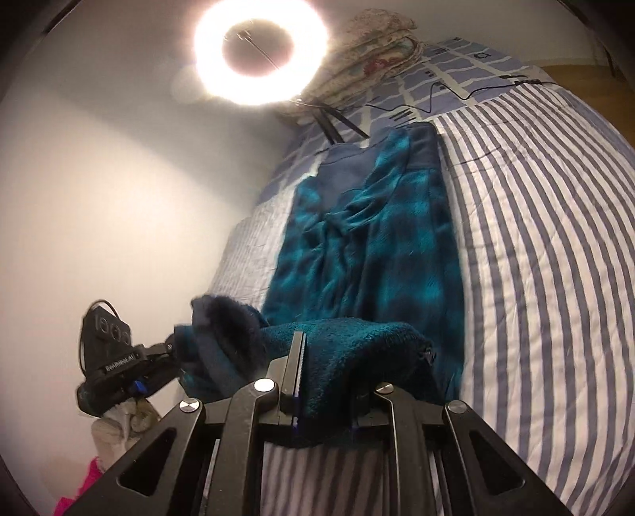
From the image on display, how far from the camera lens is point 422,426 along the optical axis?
2.38 inches

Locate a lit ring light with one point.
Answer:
(260, 48)

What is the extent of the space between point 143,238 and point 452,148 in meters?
0.79

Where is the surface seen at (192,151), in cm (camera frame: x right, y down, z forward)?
(-45.4, -44.5, 71.7)

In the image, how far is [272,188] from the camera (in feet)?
2.70

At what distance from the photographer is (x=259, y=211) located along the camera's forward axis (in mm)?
715

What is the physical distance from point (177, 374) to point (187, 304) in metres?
0.42

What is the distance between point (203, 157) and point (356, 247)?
2.478 ft

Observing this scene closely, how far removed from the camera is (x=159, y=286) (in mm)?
597

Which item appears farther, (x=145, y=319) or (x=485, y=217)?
(x=145, y=319)

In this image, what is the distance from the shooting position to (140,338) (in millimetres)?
529

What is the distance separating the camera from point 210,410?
0.226ft

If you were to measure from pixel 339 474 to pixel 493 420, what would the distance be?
0.534ft

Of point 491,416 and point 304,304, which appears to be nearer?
point 491,416

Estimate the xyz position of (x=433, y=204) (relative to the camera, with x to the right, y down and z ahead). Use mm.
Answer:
(134, -81, 253)

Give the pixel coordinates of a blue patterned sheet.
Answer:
(449, 76)

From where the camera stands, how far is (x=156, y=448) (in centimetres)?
4.4

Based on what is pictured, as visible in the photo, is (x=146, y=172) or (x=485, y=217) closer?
(x=485, y=217)

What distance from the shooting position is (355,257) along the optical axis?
0.956 feet
